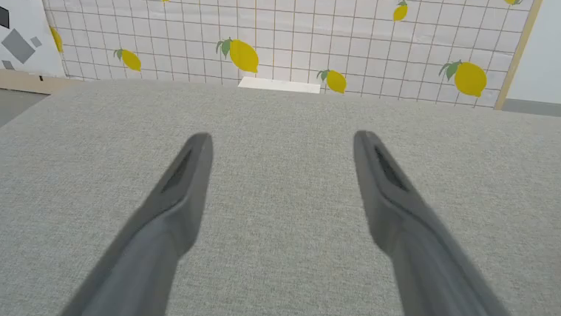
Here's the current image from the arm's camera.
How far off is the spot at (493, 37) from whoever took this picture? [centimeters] approx. 82.9 cm
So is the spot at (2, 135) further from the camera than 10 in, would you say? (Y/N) Y
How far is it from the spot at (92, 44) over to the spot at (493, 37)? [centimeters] approx. 106.6 cm
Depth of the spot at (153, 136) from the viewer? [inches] approx. 14.1 in
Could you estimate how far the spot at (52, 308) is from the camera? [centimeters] approx. 21.9 cm
